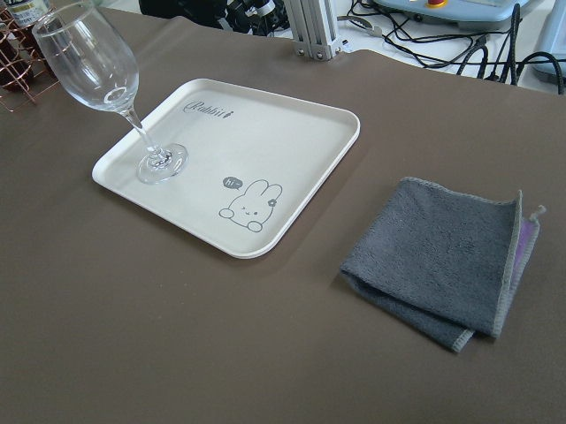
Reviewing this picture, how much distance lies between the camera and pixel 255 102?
1.822 feet

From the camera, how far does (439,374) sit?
29.0 cm

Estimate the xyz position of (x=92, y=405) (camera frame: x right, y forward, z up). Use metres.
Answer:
(-0.163, 0.346, -0.166)

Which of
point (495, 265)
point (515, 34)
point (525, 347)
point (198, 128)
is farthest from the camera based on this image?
point (198, 128)

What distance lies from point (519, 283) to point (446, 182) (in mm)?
116

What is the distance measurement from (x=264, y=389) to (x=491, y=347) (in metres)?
0.17

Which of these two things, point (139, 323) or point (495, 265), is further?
point (139, 323)

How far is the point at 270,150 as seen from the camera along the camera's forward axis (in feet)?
1.59

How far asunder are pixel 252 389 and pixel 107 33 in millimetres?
346

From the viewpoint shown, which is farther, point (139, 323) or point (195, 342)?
point (139, 323)

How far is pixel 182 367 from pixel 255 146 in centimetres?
26.5

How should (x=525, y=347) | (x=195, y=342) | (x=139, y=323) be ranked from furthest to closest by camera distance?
(x=139, y=323)
(x=195, y=342)
(x=525, y=347)

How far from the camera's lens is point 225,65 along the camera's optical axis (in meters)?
0.64

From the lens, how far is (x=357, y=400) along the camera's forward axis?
29.4cm

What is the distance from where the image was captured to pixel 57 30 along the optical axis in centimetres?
36.6

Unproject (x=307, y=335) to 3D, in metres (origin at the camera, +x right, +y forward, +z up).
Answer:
(0.019, 0.334, -0.102)

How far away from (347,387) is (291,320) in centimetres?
7.1

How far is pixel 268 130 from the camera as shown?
0.51 meters

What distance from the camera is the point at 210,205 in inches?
17.93

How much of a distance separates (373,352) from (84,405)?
0.25 metres

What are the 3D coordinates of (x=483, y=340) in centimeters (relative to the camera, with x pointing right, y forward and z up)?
(14.4, 29.6, -9.4)

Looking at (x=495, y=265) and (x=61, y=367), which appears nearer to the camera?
(x=495, y=265)

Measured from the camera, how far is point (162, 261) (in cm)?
42.5
